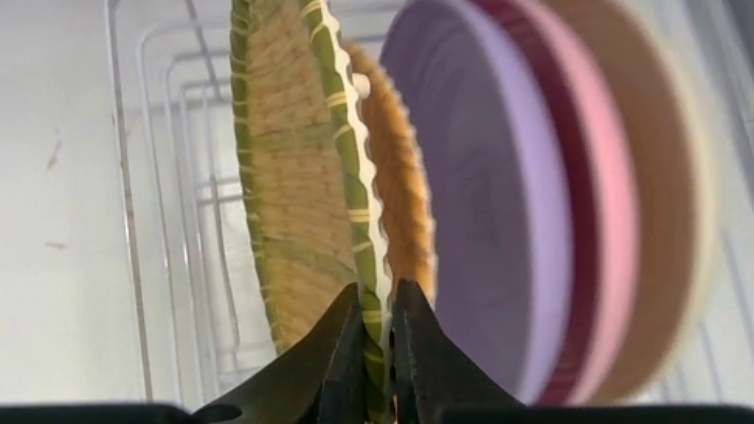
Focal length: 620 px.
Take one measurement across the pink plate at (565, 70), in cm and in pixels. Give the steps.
Physical span: about 14.0 cm
Edges: (535, 0), (603, 376)
Span in the image = sqrt((603 - 535)^2 + (376 - 0)^2) = 382 px
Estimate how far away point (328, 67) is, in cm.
13.5
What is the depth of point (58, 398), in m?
0.335
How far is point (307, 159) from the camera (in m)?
0.210
